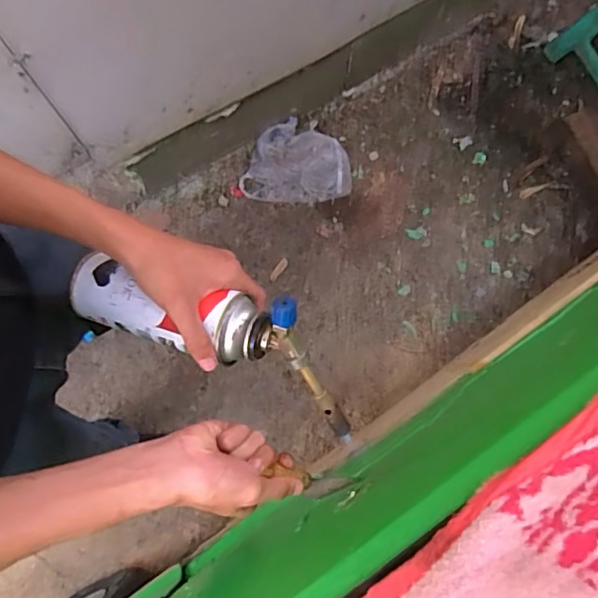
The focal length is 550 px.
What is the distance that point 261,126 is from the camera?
1.316m

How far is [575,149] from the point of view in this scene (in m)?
1.375

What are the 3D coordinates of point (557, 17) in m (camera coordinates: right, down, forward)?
(0.702, -0.765, 1.492)

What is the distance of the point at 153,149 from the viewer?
3.807 ft

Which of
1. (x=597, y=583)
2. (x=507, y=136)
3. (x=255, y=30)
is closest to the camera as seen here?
(x=597, y=583)

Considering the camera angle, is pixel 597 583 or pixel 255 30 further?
pixel 255 30

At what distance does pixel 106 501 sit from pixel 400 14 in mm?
1182

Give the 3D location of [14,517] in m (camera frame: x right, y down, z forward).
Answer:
(-0.205, 0.157, 0.395)

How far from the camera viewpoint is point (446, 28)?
134.0 centimetres

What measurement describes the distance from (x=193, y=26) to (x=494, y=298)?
920 millimetres

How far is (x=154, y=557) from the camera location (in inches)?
49.03

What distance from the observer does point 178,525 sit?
4.153ft

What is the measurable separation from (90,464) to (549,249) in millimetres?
1255

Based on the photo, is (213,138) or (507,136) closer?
(213,138)

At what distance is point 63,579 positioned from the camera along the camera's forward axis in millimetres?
1244

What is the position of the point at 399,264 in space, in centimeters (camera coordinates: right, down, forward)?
(25.1, -8.7, 136.9)

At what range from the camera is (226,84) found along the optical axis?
3.571 feet

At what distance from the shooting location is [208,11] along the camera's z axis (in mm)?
898

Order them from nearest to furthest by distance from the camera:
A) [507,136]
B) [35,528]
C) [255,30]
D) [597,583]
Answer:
[597,583] → [35,528] → [255,30] → [507,136]

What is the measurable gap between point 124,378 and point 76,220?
0.950 metres

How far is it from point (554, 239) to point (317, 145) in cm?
63.8

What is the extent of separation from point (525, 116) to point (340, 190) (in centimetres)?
52.1

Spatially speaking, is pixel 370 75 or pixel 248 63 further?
pixel 370 75
